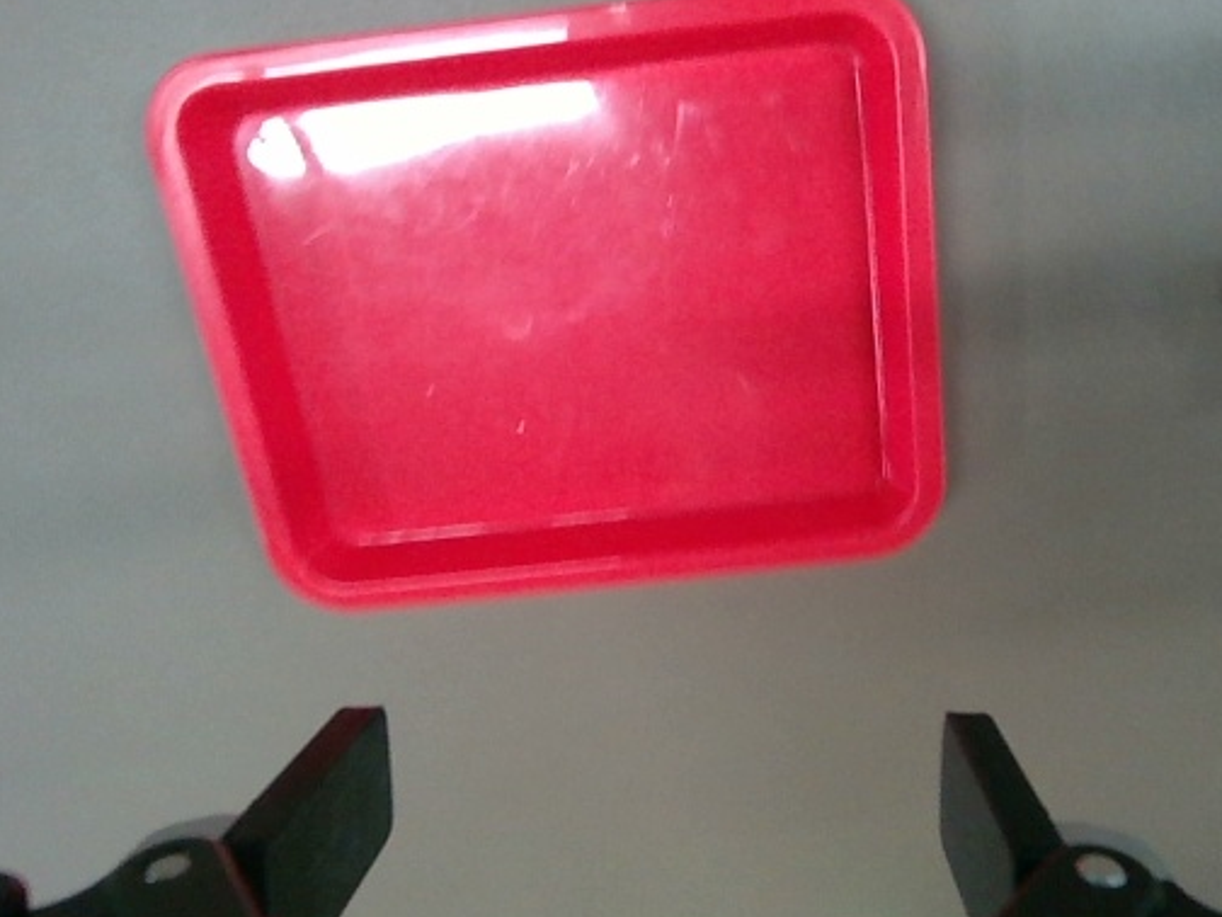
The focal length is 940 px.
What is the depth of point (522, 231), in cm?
43.7
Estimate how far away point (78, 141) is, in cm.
42.1
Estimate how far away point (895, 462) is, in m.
0.47
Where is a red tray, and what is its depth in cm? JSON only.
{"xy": [563, 292], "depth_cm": 44.7}
